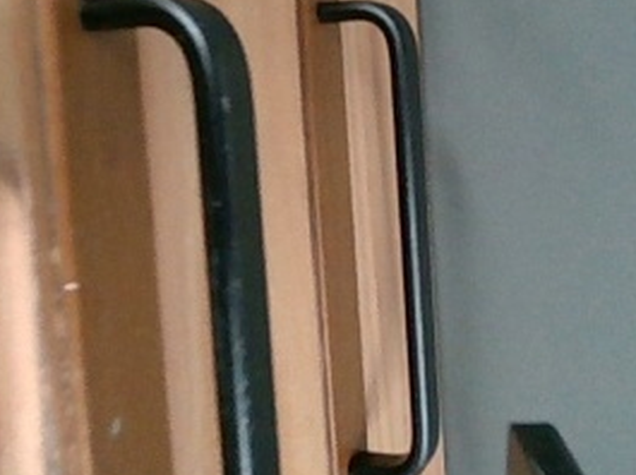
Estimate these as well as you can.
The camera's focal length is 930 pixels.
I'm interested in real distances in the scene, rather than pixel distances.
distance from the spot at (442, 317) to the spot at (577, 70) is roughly 13.3 cm
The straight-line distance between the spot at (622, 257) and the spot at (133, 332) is 27.1 cm.
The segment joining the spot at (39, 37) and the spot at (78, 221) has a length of 3.9 cm.
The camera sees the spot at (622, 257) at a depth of 41.6 cm.
